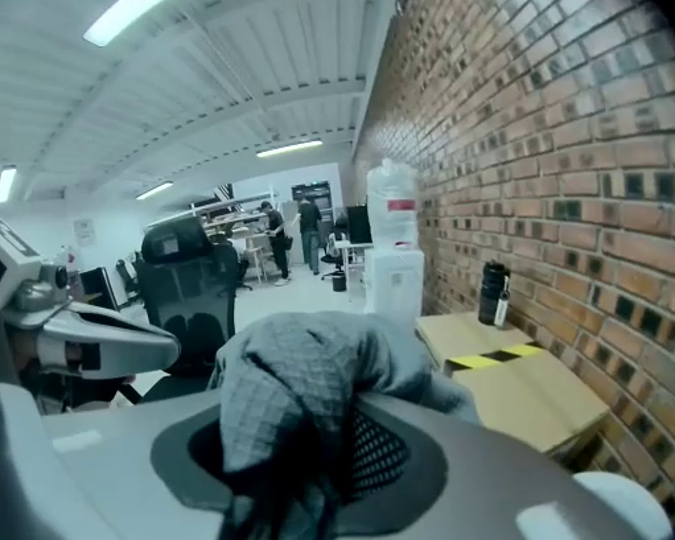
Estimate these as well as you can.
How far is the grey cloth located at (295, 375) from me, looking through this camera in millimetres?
74 millimetres
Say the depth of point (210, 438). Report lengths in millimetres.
51 millimetres
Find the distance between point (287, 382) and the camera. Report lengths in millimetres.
71 millimetres
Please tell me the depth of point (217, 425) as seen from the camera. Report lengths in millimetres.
55 millimetres
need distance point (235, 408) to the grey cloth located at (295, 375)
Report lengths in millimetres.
27 millimetres
